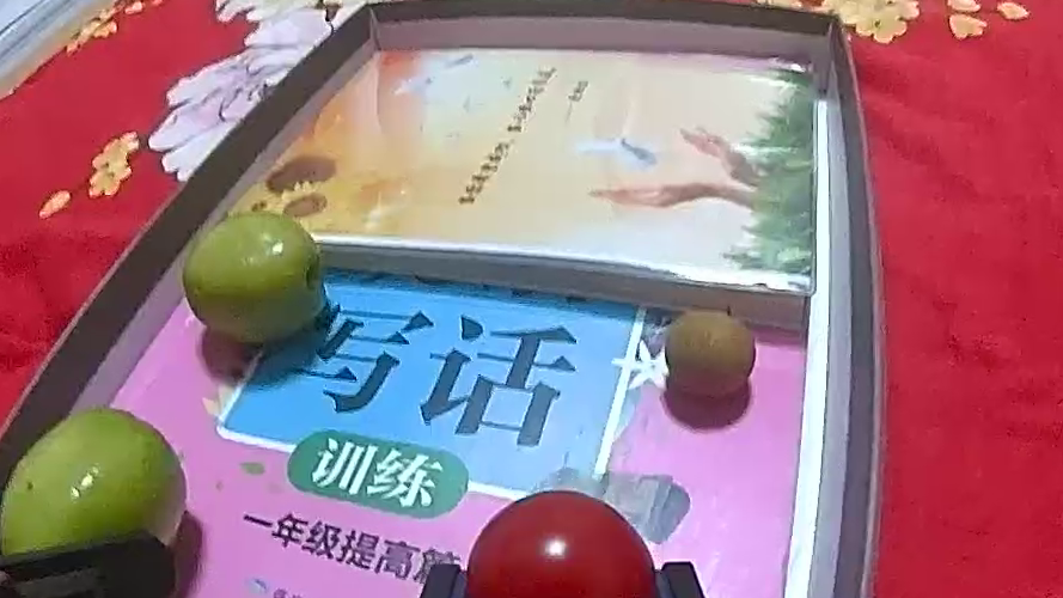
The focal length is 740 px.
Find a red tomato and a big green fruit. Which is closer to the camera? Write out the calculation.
Red tomato: at (557, 572), depth ≈ 10.6 cm
Big green fruit: at (98, 475), depth ≈ 14.1 cm
Comparison: 10.6 < 14.1
Closer to the camera: red tomato
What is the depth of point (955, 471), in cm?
16.5
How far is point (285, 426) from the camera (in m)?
0.199
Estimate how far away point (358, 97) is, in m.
0.294
